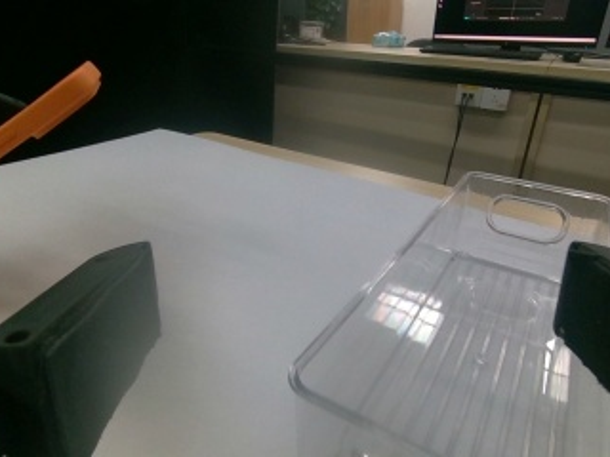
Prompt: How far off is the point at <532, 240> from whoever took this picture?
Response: 31.8 cm

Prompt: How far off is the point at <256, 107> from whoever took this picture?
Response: 148.6 cm

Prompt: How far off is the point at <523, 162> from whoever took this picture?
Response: 140.5 cm

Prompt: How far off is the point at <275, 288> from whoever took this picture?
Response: 30.5 cm

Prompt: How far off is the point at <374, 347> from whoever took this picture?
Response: 21.3 cm

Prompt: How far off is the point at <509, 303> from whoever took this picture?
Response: 28.7 cm

